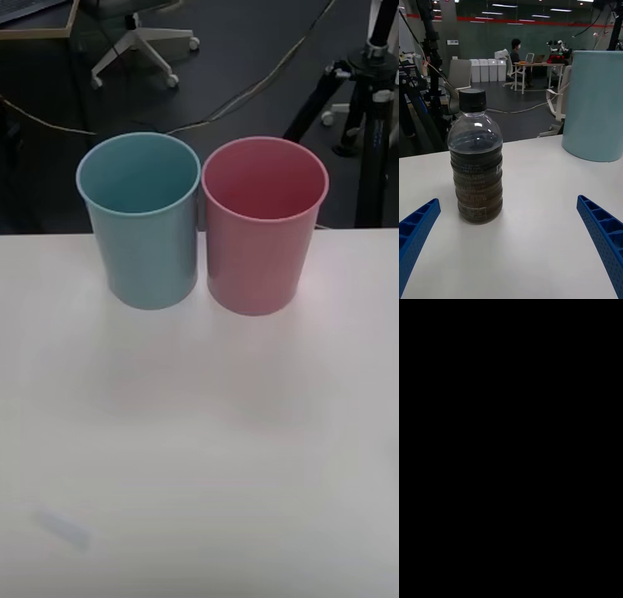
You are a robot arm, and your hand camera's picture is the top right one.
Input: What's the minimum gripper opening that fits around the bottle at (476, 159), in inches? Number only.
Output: 2.6
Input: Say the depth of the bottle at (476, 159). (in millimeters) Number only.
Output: 211
